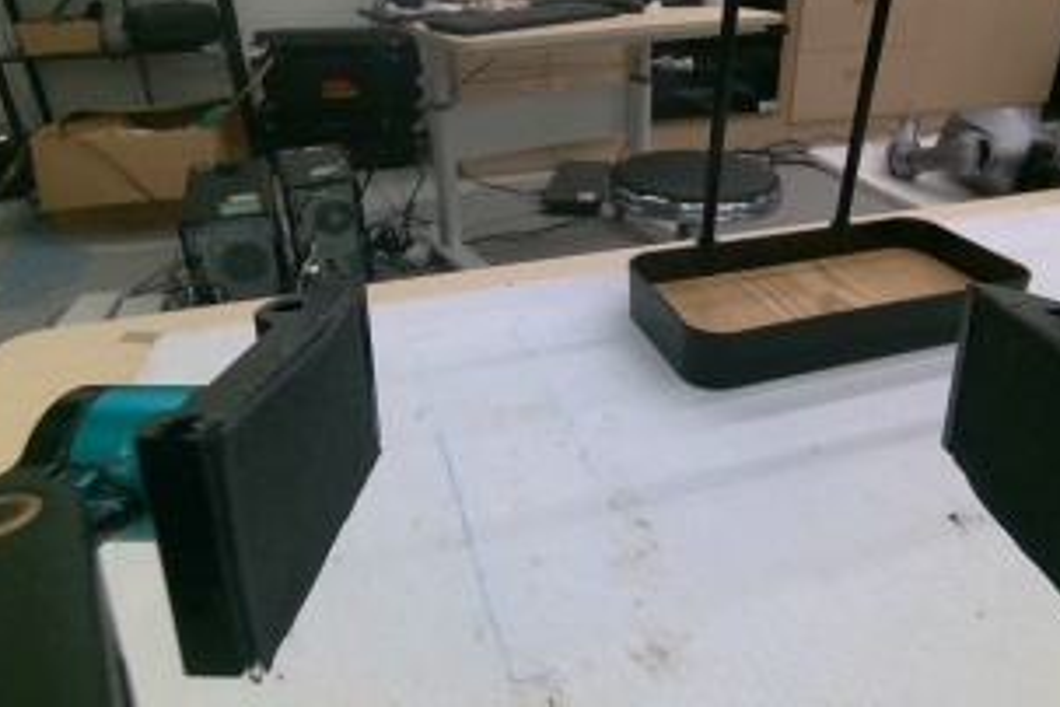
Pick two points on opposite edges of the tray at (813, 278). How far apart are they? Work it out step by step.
True span ~ 21.1 cm
Opposite edges: (640, 326), (1028, 271)
Span in the image = sqrt((1028 - 640)**2 + (326 - 271)**2) = 392 px
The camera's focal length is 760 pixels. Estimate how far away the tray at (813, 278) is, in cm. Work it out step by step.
Depth = focal length * true span / span in the image = 760 * 21.1 / 392 = 40.9 cm
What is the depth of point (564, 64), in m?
2.420
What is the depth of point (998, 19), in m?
2.978
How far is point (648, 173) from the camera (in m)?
1.377
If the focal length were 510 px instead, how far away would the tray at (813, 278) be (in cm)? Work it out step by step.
Depth = focal length * true span / span in the image = 510 * 21.1 / 392 = 27.5 cm
